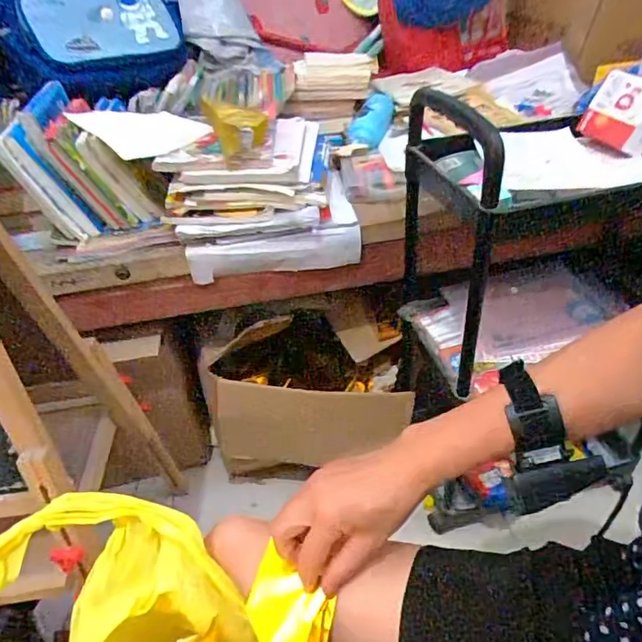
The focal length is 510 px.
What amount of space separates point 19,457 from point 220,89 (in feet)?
3.081

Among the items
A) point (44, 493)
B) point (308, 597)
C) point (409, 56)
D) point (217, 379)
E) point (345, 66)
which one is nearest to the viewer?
point (308, 597)

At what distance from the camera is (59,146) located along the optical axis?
693mm

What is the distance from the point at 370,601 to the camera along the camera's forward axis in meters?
0.417

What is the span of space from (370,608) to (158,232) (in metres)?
0.580

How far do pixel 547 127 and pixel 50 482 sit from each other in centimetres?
75.1

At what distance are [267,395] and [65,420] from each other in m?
0.307

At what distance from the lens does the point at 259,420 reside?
2.884ft

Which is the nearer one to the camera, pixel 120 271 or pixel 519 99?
pixel 120 271

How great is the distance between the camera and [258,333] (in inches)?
34.96

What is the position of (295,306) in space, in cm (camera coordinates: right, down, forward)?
(-4.3, -2.5, 85.9)

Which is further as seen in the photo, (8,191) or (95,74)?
(95,74)

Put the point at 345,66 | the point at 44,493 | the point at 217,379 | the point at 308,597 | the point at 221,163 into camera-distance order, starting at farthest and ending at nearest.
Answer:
the point at 345,66
the point at 217,379
the point at 221,163
the point at 44,493
the point at 308,597

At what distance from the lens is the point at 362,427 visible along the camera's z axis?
2.834ft

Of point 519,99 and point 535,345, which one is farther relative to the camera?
point 519,99

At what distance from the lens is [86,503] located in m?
0.423

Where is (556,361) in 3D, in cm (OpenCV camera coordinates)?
(17.5, 3.0, 37.8)

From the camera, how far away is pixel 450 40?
135.1 centimetres

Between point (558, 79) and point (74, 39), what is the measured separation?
3.241ft

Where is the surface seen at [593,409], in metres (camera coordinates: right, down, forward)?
(0.196, 0.063, 0.366)

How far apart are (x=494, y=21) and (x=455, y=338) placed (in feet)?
2.952

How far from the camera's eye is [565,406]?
0.372m

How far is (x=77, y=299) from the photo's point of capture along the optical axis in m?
0.760
